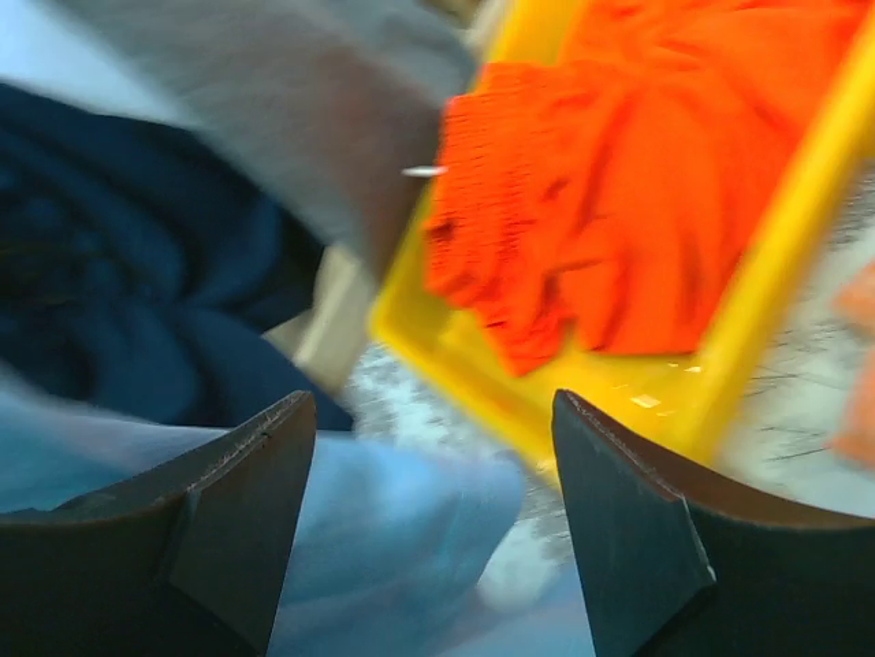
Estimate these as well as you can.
Are my fingertips within 30 cm of the orange garment located at <603, 192>? True or false?
true

